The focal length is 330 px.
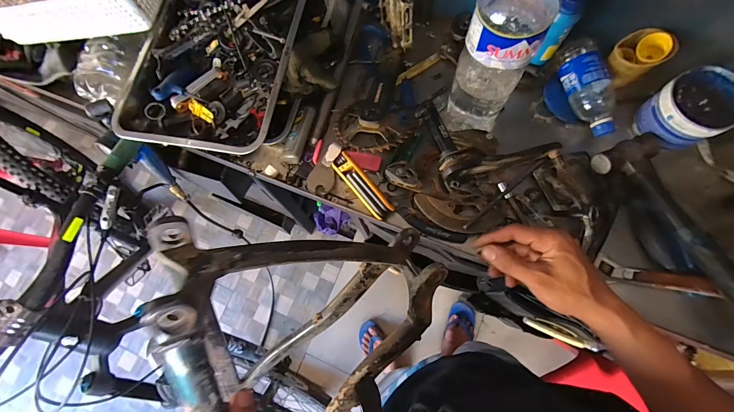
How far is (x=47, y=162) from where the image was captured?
1.285 meters

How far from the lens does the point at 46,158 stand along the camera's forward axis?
1.287 meters

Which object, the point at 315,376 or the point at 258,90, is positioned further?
the point at 315,376

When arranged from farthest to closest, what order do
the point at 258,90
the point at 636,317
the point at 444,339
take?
the point at 444,339 > the point at 258,90 > the point at 636,317

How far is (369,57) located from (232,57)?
10.12 inches

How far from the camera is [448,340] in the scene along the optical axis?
122.6 cm

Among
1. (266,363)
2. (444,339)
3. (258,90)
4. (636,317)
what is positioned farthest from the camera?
(444,339)

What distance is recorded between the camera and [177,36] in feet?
1.973

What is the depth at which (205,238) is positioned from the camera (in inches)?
56.59

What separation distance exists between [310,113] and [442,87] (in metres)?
0.246

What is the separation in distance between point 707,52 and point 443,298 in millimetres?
1017

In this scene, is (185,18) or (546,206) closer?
(546,206)

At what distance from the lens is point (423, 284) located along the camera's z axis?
1.186 feet

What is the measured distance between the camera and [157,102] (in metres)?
0.594

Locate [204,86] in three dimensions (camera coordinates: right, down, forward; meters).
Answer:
(-0.287, -0.210, 0.575)

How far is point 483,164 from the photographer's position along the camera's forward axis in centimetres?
51.5

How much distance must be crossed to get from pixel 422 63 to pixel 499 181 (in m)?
0.264

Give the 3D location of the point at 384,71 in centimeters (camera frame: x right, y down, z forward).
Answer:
(3.0, -24.0, 58.2)

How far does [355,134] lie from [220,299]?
43.47 inches

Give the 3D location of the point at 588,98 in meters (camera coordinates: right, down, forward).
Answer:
(0.365, -0.178, 0.538)

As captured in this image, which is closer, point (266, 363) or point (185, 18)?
point (266, 363)

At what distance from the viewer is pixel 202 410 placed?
26.5 centimetres

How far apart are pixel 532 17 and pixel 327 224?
908 millimetres
